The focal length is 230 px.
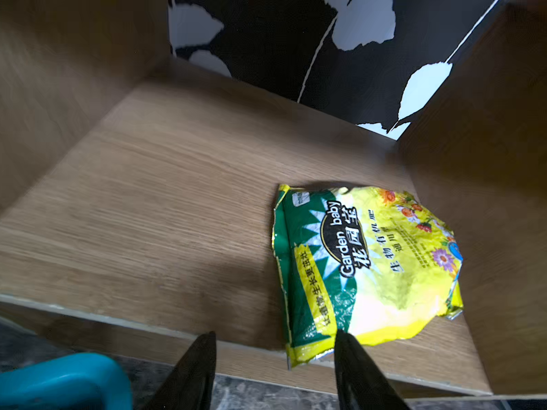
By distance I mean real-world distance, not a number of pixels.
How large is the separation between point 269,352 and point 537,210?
18.6 centimetres

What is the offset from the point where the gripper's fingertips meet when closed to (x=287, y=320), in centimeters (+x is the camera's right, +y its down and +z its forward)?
(0.7, 0.5, 3.0)

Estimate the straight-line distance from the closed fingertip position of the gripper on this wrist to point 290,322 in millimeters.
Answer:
30

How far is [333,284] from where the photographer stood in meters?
0.12

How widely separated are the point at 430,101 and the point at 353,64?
0.12 metres

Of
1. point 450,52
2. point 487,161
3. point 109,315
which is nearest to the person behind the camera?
point 109,315

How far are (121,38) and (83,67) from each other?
0.05 metres

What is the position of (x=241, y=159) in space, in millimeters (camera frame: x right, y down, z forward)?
(-27, -36, 197)

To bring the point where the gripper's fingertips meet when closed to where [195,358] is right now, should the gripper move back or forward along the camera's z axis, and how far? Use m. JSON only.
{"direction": "back", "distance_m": 0.020}

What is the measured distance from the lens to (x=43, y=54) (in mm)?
132

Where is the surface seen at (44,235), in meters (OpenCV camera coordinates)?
(-0.121, 0.015, 0.120)

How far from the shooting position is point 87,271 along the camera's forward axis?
116 mm

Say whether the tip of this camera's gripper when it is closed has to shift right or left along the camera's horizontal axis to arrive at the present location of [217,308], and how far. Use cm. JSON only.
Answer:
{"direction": "left", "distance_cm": 3.1}

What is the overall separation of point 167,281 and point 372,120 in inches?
16.55

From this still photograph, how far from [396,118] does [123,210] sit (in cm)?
45.7

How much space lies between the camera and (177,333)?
11.5 cm

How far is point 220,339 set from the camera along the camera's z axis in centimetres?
11.5

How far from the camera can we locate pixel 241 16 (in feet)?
0.89

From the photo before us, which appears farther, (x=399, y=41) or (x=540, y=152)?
(x=399, y=41)

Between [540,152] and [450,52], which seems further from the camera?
[450,52]

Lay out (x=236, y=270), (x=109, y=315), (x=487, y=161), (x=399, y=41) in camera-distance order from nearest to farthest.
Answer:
(x=109, y=315) < (x=236, y=270) < (x=487, y=161) < (x=399, y=41)

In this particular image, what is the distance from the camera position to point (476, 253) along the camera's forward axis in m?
0.17

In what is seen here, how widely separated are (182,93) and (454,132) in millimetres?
268

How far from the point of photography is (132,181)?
15.4 cm

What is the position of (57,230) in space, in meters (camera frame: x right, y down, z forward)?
(-0.117, 0.013, 0.123)

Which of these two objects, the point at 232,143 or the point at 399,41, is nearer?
the point at 232,143

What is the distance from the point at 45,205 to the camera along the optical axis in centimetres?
12.9
